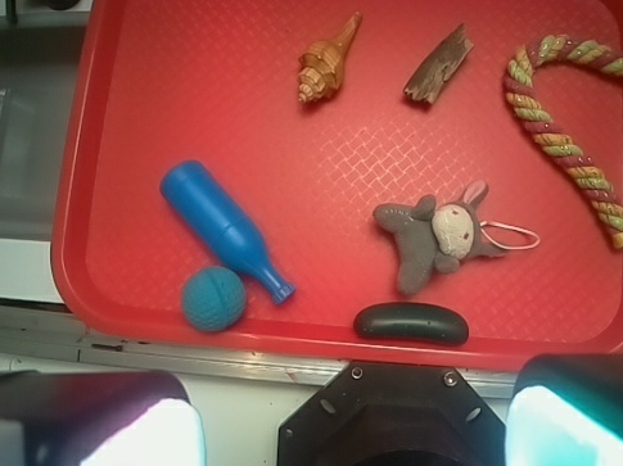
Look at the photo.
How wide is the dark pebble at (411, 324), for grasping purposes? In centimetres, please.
Maybe 2.3 cm.
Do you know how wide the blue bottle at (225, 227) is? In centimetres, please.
Maybe 3.2 cm.
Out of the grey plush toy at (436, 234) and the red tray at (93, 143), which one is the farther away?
The red tray is further away.
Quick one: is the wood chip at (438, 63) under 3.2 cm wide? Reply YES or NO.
YES.
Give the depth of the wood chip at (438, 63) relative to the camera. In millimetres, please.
It's 283 mm away.
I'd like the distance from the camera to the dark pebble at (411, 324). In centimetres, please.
It's 26.3 cm away.
